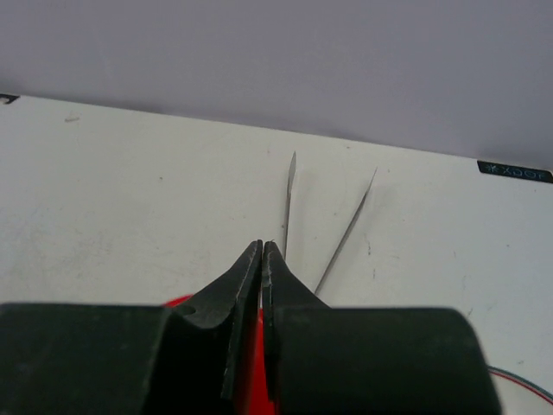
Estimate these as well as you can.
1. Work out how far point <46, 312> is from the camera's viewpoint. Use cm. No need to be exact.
Estimated at 3 cm.
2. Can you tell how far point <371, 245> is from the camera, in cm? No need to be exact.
Maybe 43 cm.
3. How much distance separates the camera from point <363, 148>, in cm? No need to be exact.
57 cm from the camera.
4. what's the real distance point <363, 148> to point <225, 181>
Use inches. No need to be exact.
Around 9 in.
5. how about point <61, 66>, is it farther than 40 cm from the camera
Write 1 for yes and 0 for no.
1
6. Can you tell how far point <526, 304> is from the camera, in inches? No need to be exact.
The camera is 15 in from point <526, 304>.
